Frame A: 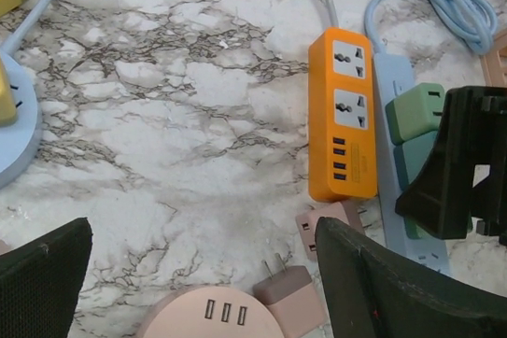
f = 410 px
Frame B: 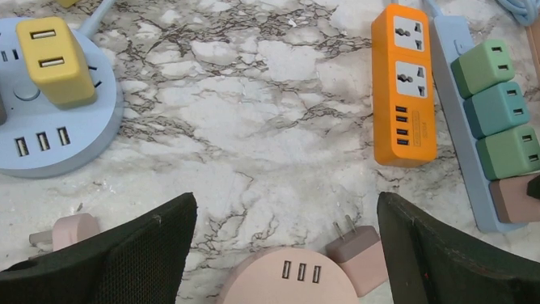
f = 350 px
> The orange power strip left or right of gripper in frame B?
right
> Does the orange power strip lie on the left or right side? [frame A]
right
